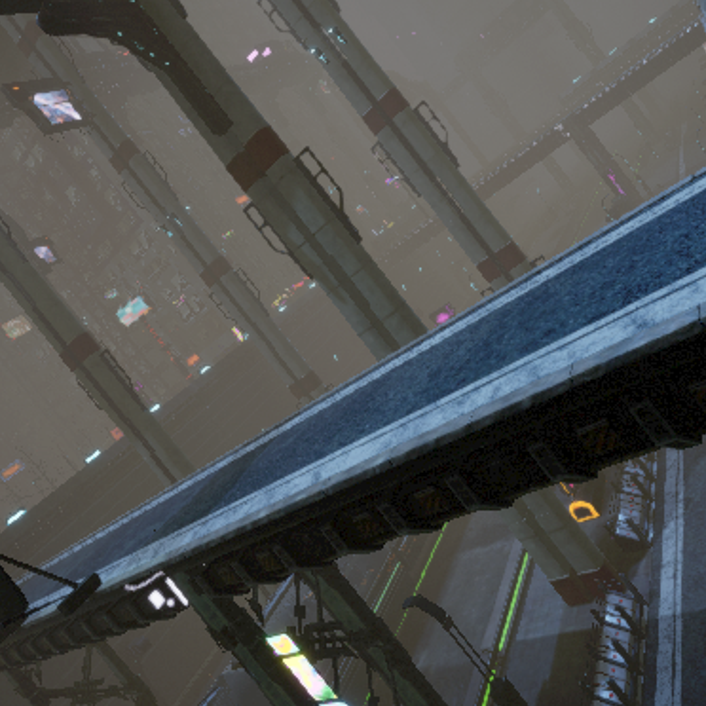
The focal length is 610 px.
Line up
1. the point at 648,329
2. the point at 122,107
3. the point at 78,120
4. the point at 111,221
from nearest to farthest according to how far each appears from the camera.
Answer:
the point at 648,329 → the point at 78,120 → the point at 122,107 → the point at 111,221

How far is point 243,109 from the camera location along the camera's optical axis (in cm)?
1843

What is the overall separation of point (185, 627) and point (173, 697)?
3622mm

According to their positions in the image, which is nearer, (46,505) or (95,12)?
(95,12)

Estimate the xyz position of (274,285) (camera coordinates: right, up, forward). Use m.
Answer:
(-9.49, 8.56, 72.72)

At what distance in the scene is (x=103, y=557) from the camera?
53.6ft

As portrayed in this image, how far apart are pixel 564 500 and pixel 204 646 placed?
84.7 ft

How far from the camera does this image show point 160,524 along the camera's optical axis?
14.6 meters

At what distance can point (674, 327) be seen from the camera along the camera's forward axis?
5172 mm

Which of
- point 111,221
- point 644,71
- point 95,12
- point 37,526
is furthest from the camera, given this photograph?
point 111,221

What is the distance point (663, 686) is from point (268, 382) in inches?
1551

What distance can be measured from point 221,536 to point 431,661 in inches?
810

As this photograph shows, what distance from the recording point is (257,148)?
61.7ft

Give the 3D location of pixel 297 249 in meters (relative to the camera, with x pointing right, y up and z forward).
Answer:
(-1.88, 3.58, 20.08)

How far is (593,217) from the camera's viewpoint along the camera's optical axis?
7707cm

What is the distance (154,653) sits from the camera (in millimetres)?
38645

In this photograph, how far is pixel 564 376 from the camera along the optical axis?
5879mm

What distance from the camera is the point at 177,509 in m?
14.8

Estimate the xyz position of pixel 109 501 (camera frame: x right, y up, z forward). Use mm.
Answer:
(-15506, -9135, 40125)

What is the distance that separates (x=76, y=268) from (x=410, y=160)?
5609 cm

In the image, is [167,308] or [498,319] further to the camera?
[167,308]

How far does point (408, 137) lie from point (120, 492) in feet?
95.8
